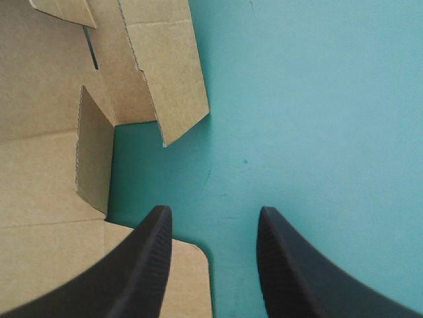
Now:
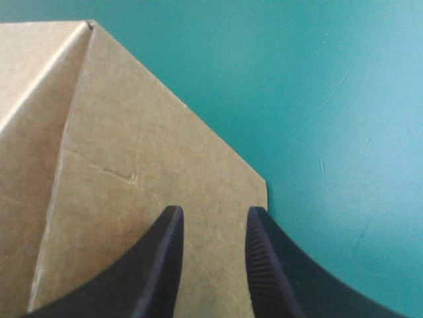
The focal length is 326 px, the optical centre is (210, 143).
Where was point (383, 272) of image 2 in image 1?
[226, 193]
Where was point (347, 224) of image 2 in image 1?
[201, 169]
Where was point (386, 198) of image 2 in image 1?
[221, 146]
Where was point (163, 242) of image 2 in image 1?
on the gripper
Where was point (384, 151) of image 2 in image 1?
[216, 115]
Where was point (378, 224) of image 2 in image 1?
[219, 164]
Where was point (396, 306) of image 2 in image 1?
[236, 212]
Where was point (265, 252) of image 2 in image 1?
on the gripper
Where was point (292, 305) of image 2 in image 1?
on the gripper
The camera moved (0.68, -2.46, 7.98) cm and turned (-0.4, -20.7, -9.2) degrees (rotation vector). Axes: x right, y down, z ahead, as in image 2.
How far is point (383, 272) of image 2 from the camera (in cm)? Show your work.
Same point in image 1: (226, 193)
Lens distortion: small
With the camera's turn undone = (226, 193) rotated by (0.4, 20.7, 9.2) degrees = (342, 207)
Disparity in y = 207 − 272 = -65 px
Pixels from centre = 207 − 143 = 64 px
Depth = (focal length × move down − pixels from centre × move ahead) ÷ disparity = (326 × (-2.46) − 64 × 7.98) ÷ (-65) = (-801.96 − 510.72) ÷ (-65) = -1312.68 ÷ (-65) = 20.2 cm
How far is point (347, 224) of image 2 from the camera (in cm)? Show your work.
Same point in image 1: (201, 169)
Lens distortion: small
With the camera's turn undone = (201, 169) rotated by (0.4, 20.7, 9.2) degrees = (318, 176)
Disparity in y = 176 − 224 = -48 px
Pixels from centre = 176 − 143 = 33 px
Depth = (focal length × move down − pixels from centre × move ahead) ÷ disparity = (326 × (-2.46) − 33 × 7.98) ÷ (-48) = (-801.96 − 263.34) ÷ (-48) = -1065.3 ÷ (-48) = 22.2 cm
